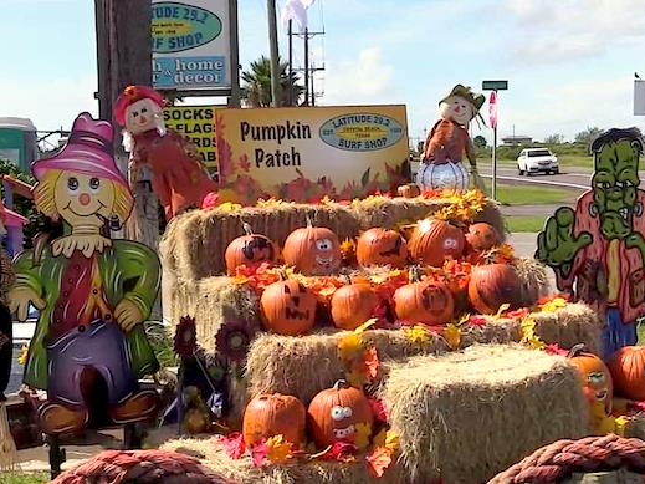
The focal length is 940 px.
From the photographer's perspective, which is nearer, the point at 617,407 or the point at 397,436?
the point at 397,436

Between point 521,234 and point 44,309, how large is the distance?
52.2ft

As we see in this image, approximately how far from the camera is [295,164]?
7.38m

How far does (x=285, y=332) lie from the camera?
18.3ft

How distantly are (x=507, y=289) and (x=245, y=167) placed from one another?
2.29 m

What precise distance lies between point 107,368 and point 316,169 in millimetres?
3197

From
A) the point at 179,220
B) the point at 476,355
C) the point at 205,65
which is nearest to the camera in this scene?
the point at 476,355

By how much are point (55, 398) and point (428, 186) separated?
13.1 ft

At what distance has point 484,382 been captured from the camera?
4915 mm

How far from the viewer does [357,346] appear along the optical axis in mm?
5338

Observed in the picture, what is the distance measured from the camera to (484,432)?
4891mm

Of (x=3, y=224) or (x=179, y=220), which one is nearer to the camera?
(x=3, y=224)

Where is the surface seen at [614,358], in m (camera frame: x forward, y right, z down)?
(6.20, 1.93, 0.77)

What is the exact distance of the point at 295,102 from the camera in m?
45.3

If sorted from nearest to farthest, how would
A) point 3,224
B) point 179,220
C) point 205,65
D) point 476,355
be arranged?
1. point 3,224
2. point 476,355
3. point 179,220
4. point 205,65

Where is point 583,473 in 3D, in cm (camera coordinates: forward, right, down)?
(179, 50, 44)

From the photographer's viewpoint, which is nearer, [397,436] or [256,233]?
[397,436]

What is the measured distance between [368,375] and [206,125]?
31.9ft

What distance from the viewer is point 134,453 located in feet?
5.59

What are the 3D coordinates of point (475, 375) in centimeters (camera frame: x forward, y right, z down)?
(503, 82, 71)

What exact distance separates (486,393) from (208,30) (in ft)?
37.3

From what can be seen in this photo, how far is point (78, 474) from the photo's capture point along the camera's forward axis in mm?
1651

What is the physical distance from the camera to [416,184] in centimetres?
773
